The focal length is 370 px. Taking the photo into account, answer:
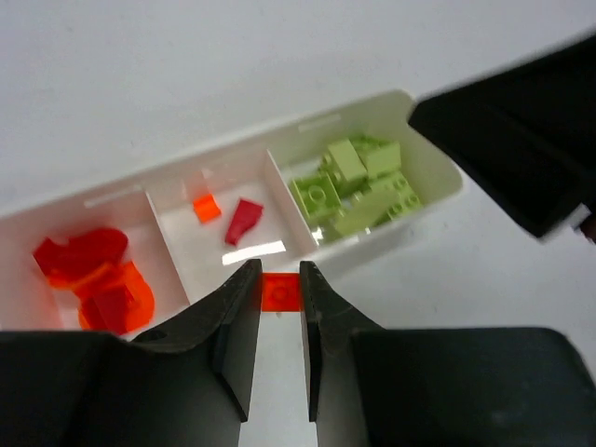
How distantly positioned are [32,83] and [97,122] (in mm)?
61

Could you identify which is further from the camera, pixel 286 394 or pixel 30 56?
pixel 30 56

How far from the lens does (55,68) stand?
0.292m

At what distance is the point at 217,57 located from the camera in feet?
1.065

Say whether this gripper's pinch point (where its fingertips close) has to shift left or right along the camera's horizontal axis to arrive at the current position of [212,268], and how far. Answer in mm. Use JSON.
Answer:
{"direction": "left", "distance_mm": 57}

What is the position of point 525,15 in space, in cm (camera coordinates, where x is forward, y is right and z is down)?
(42.4, 26.5, -25.1)

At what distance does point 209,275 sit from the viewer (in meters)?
0.258

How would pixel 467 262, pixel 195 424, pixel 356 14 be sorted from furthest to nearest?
pixel 356 14 > pixel 467 262 > pixel 195 424

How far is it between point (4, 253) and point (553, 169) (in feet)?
0.861

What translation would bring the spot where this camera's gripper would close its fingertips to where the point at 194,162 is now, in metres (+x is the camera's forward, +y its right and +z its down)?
(0.081, -0.061, -0.058)

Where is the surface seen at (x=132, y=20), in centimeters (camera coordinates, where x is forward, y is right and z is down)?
(32.0, -14.9, -18.5)

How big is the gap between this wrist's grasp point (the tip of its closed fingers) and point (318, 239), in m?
0.131

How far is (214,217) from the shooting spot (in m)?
0.269

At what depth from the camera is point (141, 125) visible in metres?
0.290

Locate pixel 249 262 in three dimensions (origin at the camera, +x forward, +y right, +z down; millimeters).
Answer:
(142, -20, 13)

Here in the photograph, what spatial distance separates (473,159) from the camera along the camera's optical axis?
0.476 feet

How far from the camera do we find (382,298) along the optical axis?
0.918ft

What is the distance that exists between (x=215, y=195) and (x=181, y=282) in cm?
7.0

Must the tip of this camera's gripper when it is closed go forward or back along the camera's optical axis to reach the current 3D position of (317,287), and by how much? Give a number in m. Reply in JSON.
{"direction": "back", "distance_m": 0.038}

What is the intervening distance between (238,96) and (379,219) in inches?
6.36

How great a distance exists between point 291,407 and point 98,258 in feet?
0.513

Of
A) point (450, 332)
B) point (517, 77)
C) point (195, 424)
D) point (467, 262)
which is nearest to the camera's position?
point (450, 332)

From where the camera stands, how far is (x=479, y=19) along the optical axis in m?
0.407

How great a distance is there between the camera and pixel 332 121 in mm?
270

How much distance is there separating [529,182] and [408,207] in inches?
6.19

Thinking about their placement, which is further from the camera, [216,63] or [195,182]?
[216,63]

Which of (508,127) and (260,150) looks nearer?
(508,127)
